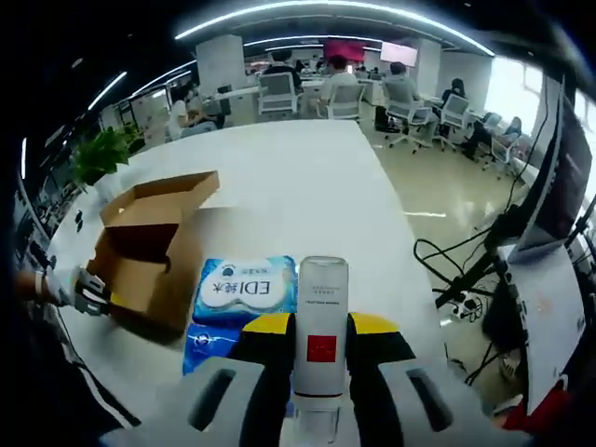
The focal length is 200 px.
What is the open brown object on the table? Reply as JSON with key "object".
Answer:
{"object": "cardboard box"}
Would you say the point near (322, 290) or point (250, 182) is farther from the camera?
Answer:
point (250, 182)
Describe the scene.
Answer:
A wide-angle view looks across a white table in a busy open-plan office. A gripper with yellow-tipped fingers is at a pale box with a red square on it, next to blue packs and an open cardboard box. Behind the table, people sit at desks under bright strip lights.
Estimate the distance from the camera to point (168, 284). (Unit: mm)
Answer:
222
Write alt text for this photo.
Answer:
A gripper at a pale box with a red square, over a white table in an open-plan office.
